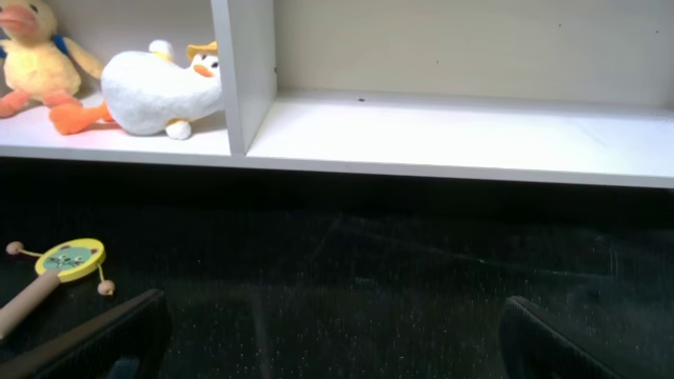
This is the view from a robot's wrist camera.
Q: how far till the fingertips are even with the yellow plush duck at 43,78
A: Around 0.298 m
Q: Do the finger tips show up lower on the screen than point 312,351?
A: No
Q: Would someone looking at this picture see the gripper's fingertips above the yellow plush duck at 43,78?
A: No
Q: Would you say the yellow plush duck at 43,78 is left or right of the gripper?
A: Left
